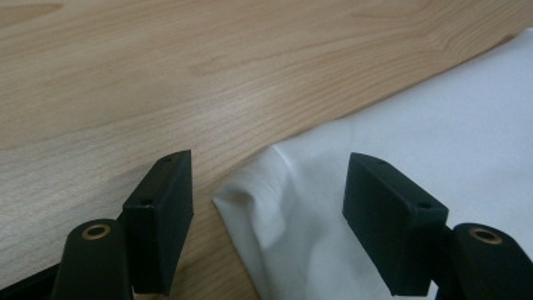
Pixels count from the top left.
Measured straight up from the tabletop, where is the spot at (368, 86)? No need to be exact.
0 centimetres
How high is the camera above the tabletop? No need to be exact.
11 centimetres
